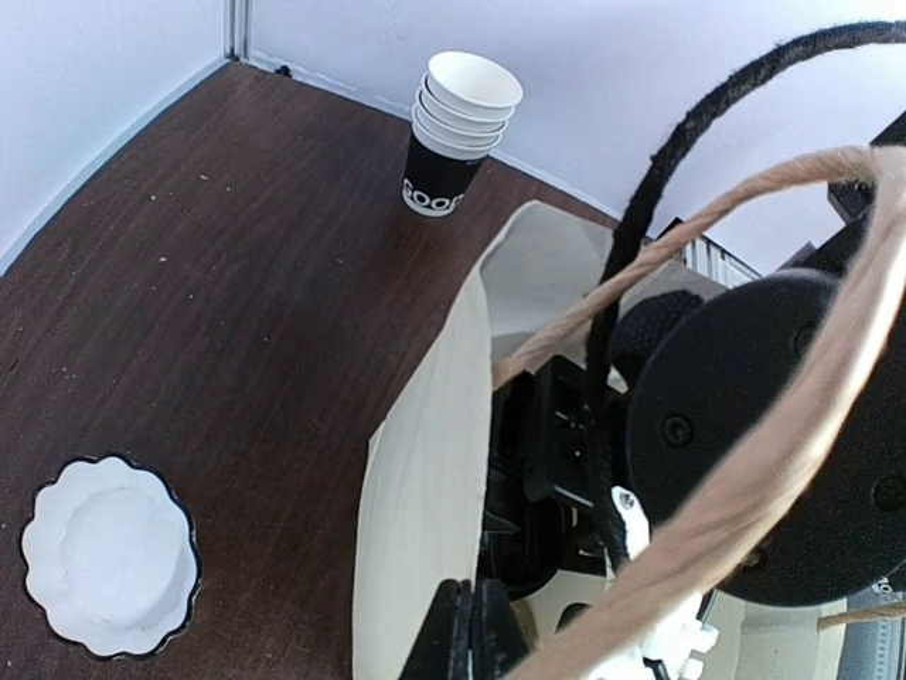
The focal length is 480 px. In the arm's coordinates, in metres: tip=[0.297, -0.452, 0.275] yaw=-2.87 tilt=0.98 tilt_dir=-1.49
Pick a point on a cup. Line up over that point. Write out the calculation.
Cup: at (470, 84)
Spot straight below the gripper: (370, 600)
Gap right in the image: about 0.027 m
Gap up in the image: about 0.394 m
Image right, in the arm's axes = (cos(yaw), sin(yaw)) = (cos(-2.87), sin(-2.87)) = (-0.963, -0.268)
Image up, in the arm's axes = (-sin(yaw), cos(yaw)) = (0.268, -0.963)
Move = gap right * image right + gap up * image up = 0.027 * (-0.963, -0.268) + 0.394 * (0.268, -0.963) = (0.080, -0.387) m
Goal = tip + move = (0.297, -0.452) + (0.080, -0.387) = (0.377, -0.839) m
Length of the move = sqrt(0.080^2 + (-0.387)^2) = 0.395 m
Lined up already (within 0.02 m)? 0.395 >= 0.02, so no
